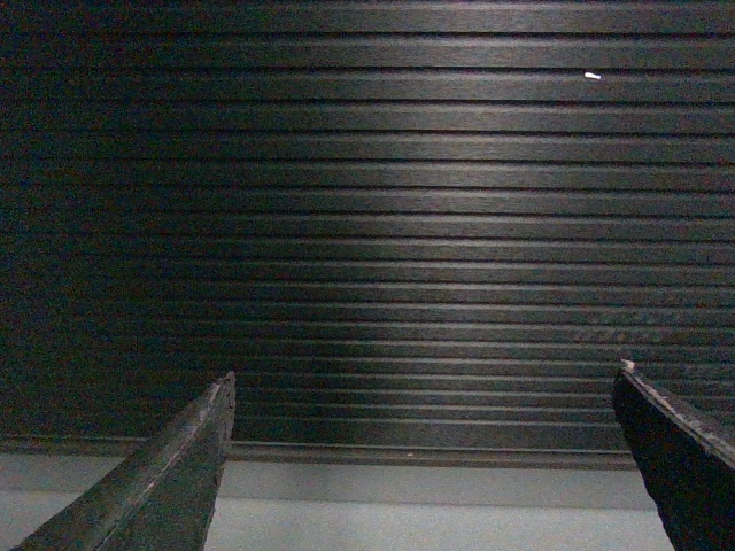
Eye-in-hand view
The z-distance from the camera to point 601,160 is 36.1 centimetres.
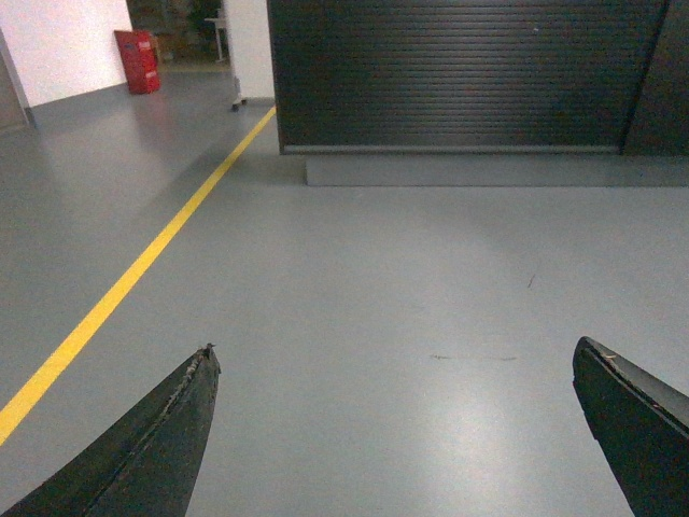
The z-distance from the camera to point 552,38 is 156.2 centimetres.
